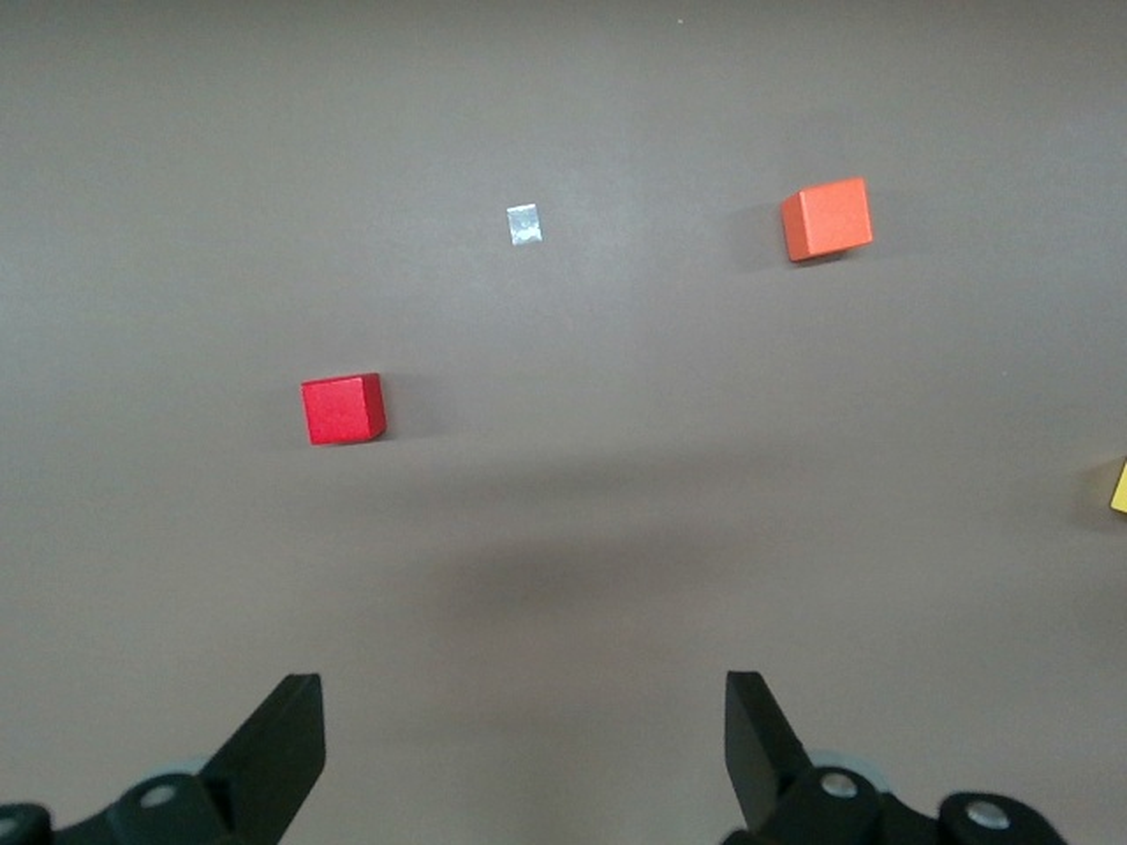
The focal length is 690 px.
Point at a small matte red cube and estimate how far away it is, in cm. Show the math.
Position in the image: (346, 404)
Endpoints: (340, 378), (349, 442)
Span in the image = sqrt((349 - 340)^2 + (442 - 378)^2) = 65 px
True span ≈ 5.0 cm
Depth = focal length * true span / span in the image = 690 * 5.0 / 65 = 53.1 cm
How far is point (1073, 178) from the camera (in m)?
0.553
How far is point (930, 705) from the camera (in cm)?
61.5
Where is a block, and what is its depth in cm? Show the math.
Position in the image: (828, 220)
Endpoints: (785, 227), (868, 211)
Span in the image = sqrt((868 - 785)^2 + (227 - 211)^2) = 85 px
True span ≈ 6.2 cm
Depth = focal length * true span / span in the image = 690 * 6.2 / 85 = 50.3 cm
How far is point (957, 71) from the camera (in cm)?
54.1
